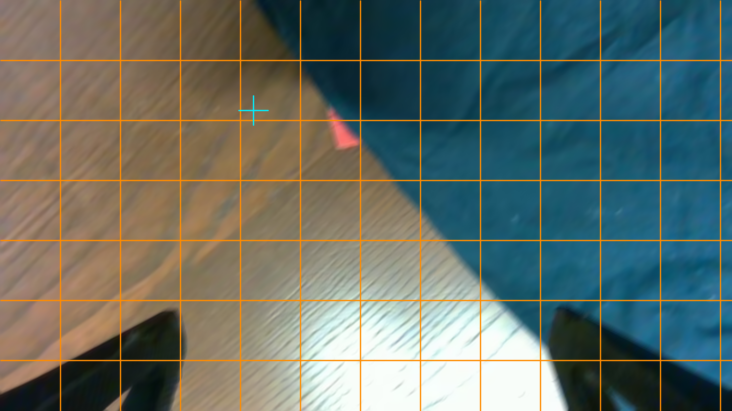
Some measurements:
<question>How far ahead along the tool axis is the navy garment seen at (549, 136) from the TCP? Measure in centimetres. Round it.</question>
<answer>Approx. 13 centimetres</answer>
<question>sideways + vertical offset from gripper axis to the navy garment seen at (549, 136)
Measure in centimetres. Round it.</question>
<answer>Right: 10 centimetres, then up: 2 centimetres</answer>
